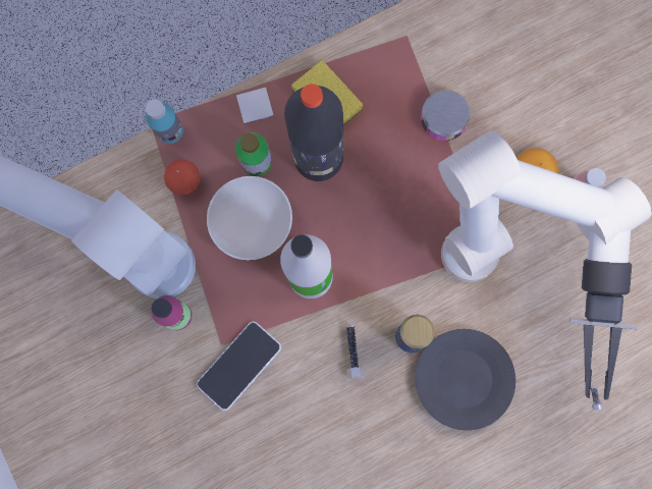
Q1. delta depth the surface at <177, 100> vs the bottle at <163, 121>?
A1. The extra depth of the surface at <177, 100> over the bottle at <163, 121> is 105 centimeters.

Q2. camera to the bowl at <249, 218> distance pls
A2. The bowl at <249, 218> is at a depth of 142 centimeters.

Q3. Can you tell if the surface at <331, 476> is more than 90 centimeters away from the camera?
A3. yes

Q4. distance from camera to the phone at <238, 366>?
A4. The estimated depth of the phone at <238, 366> from the camera is 137 centimeters.

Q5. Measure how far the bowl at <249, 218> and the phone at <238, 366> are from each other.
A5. The 3D distance between the bowl at <249, 218> and the phone at <238, 366> comes to 26 centimeters.

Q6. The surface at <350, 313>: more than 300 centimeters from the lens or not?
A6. no

